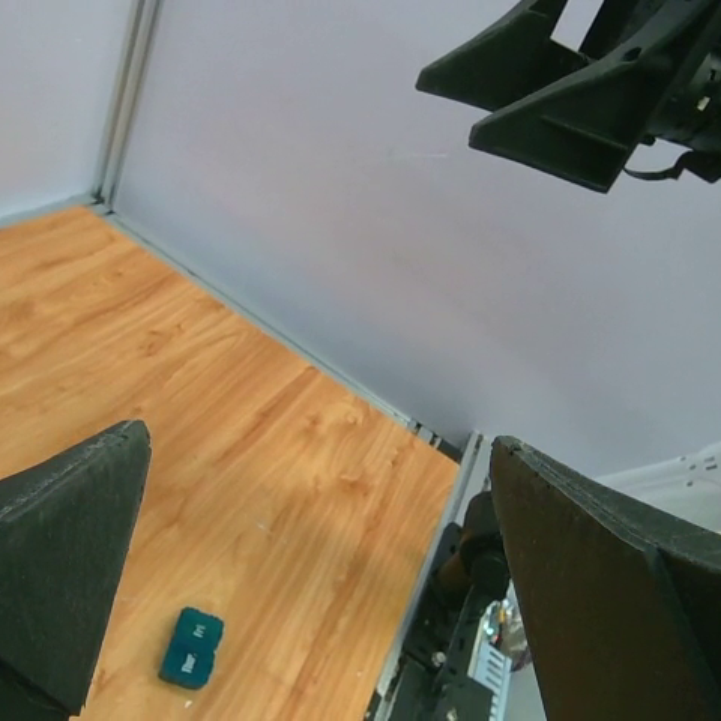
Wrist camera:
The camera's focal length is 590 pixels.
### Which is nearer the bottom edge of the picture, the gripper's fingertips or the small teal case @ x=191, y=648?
the small teal case @ x=191, y=648

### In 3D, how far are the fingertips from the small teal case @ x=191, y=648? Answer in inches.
16.0

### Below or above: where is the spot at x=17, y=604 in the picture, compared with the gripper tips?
below

